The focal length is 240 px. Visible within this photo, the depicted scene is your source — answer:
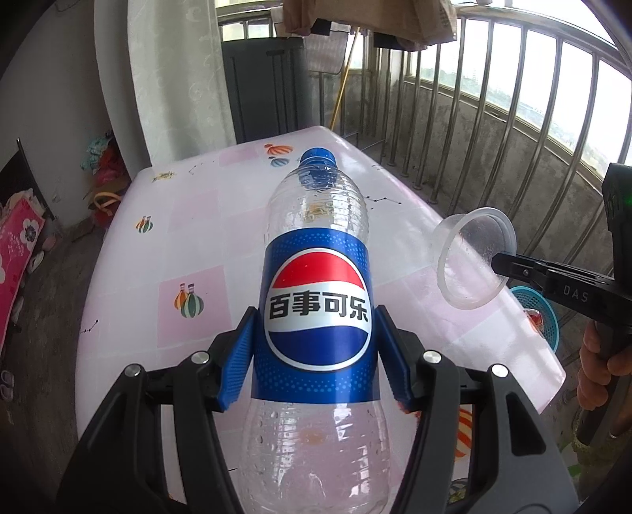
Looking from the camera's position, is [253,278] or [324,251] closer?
[324,251]

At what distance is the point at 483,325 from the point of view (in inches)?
9.27

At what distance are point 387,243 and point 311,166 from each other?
0.706 ft

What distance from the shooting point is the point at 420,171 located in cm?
132.1

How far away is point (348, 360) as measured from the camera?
0.09 m

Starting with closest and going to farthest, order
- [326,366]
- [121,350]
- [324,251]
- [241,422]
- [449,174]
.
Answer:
[326,366], [324,251], [241,422], [121,350], [449,174]

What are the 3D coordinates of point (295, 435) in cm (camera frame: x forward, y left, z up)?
(7.2, 0.8, -6.9)

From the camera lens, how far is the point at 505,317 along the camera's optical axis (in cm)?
23.6

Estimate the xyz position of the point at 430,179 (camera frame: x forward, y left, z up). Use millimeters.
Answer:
(1306, -683, 436)

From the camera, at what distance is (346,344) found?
9.0 centimetres

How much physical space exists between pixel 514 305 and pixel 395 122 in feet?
5.02

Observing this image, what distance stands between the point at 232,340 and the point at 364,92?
194.3cm

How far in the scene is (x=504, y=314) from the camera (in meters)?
0.24

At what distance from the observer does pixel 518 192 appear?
743 mm

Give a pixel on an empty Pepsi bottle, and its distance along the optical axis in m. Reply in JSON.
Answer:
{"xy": [316, 312], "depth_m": 0.094}

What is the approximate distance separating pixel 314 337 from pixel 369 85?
6.343 ft

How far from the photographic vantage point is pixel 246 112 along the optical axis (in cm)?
89.7

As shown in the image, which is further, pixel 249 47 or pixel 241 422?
pixel 249 47
